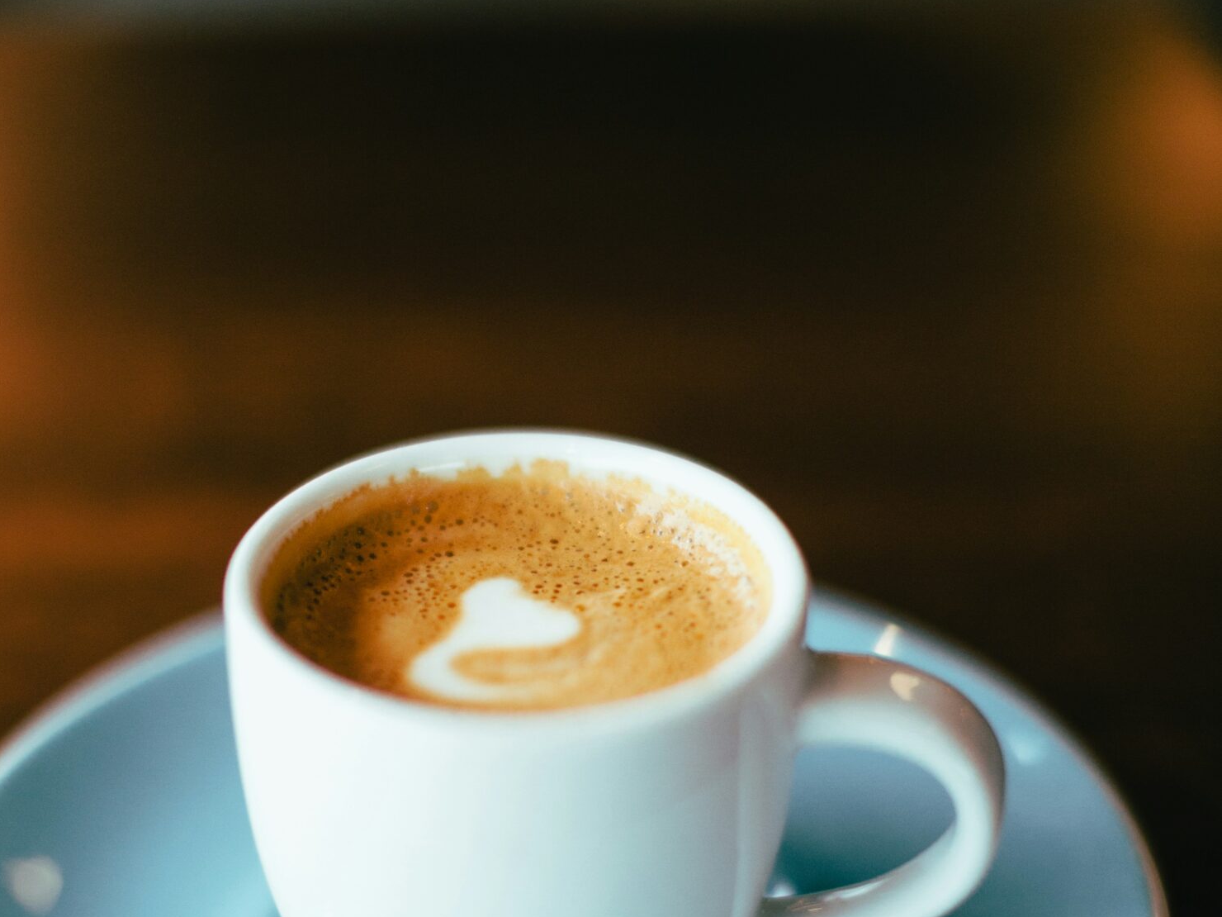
As seen in the photo, which lies farther from the camera: the crema foam or the white ceramic cup at pixel (574, 819)? Answer in a sentence. Answer: The crema foam is the farther one.
Distance from the white ceramic cup at pixel (574, 819) to the cup handle at pixel (926, 876)? Answer in mm. Tell me briefly. Answer: About 45 millimeters.
Roughly how long would you say the crema foam is? Answer in mm. Answer in a sentence. Answer: I'd put the crema foam at 58 millimeters.
